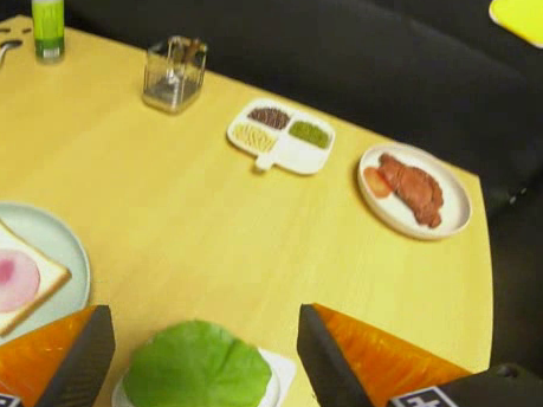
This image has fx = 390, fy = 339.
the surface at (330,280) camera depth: 43.0 cm
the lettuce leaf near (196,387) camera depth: 27.8 cm
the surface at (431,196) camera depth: 53.7 cm
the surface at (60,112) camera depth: 52.7 cm
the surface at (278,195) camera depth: 51.0 cm
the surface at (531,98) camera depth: 61.1 cm
